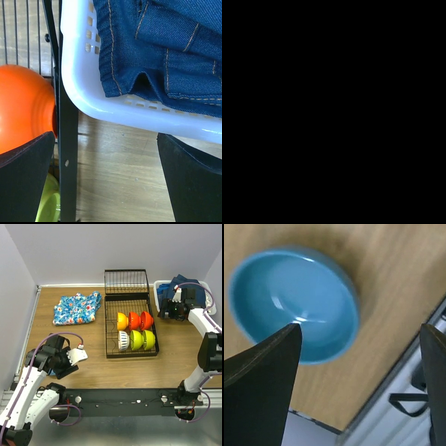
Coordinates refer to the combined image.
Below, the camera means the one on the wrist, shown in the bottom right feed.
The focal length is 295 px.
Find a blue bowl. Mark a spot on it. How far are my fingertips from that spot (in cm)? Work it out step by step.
Where the fingertips would meet: at (359, 329), depth: about 14.9 cm
Blue bowl: at (295, 303), depth: about 29.1 cm
Forward = object depth - fingertip depth = 29.1 - 14.9 = 14.2 cm
Right of the fingertips: about -7.0 cm
Down from the fingertips: about -0.7 cm
Distance = sqrt(forward^2 + right^2 + down^2) = sqrt(14.2^2 + (-7.0)^2 + (-0.7)^2) = 15.8 cm
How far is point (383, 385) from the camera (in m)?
0.340
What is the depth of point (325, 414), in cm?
38.1
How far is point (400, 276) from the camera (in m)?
0.265
